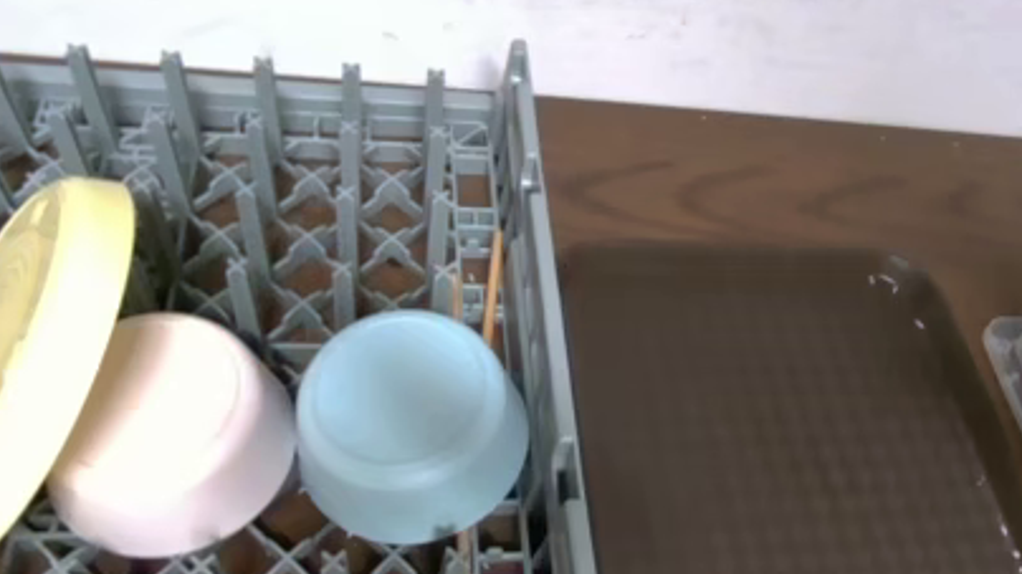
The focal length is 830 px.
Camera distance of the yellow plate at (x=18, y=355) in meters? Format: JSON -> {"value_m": 0.307}
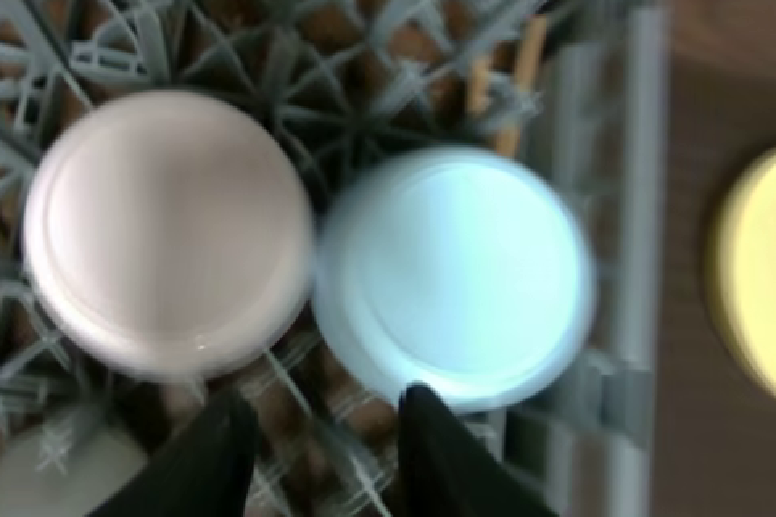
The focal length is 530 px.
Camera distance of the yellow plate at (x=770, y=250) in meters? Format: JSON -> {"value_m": 0.348}
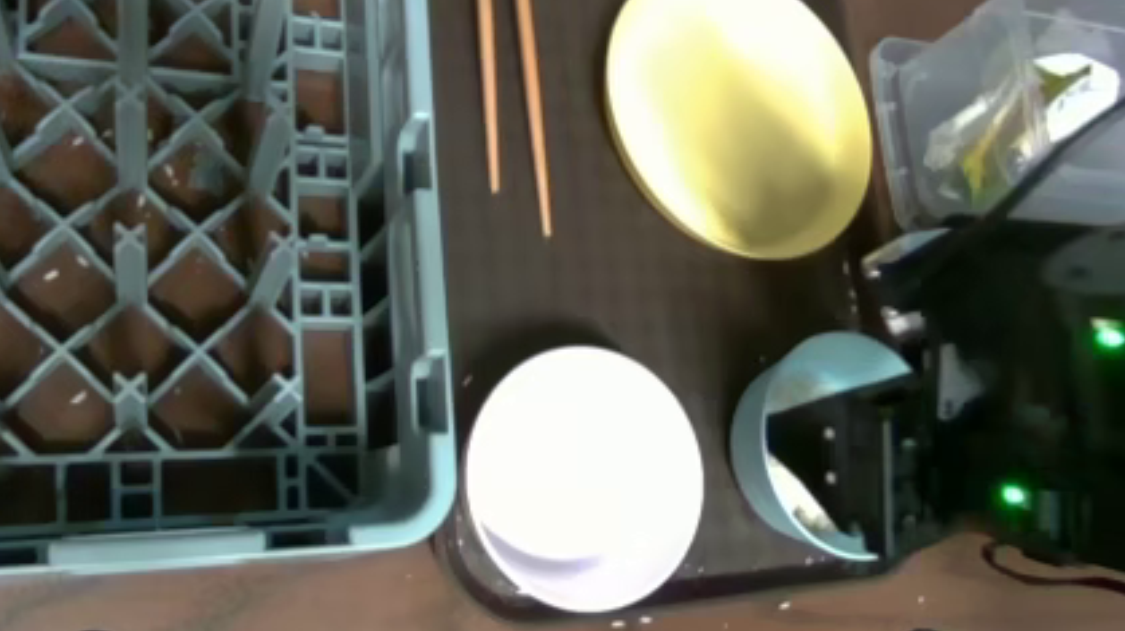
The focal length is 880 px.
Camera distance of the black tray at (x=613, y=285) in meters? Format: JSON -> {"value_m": 0.472}
